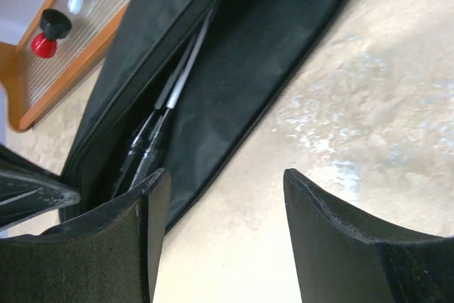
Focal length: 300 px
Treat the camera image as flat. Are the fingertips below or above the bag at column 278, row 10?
Below.

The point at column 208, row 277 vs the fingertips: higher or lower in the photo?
Lower.

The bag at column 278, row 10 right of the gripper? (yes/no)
Yes.

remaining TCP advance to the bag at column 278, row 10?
About 14.6 centimeters.

